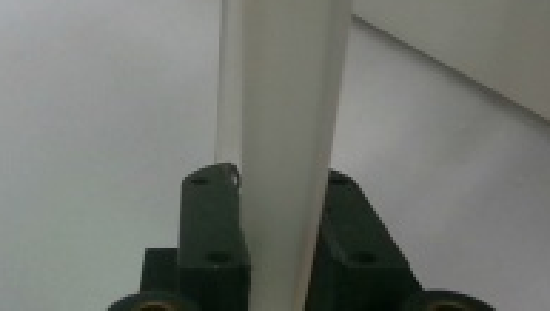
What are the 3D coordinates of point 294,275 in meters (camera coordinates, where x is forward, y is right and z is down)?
(0.087, 0.003, 0.017)

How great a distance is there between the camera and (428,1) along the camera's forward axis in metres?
0.25

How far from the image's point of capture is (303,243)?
8.5cm

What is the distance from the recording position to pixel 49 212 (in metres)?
0.20

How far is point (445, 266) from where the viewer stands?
0.684 feet

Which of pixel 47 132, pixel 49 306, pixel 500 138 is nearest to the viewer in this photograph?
pixel 49 306

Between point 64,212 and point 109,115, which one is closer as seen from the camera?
point 64,212

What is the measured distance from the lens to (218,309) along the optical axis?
7.7 centimetres

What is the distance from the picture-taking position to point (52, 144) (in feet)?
0.71

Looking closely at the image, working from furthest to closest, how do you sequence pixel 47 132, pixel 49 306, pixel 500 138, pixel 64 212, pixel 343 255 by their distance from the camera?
pixel 500 138 → pixel 47 132 → pixel 64 212 → pixel 49 306 → pixel 343 255

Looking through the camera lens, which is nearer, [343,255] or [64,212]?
[343,255]

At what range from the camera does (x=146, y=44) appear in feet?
0.84

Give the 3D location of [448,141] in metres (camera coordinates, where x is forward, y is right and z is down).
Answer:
(0.246, 0.066, -0.005)

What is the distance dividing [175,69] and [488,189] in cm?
12.8

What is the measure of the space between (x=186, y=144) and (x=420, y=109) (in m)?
0.10

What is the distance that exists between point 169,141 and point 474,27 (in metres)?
0.12

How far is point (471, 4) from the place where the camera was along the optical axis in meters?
0.24

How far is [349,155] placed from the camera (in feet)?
0.77

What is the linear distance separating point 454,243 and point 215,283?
0.15m

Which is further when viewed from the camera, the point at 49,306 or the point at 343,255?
the point at 49,306

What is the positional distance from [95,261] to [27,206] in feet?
0.10

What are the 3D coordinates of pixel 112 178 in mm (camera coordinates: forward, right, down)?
(210, -56, 8)
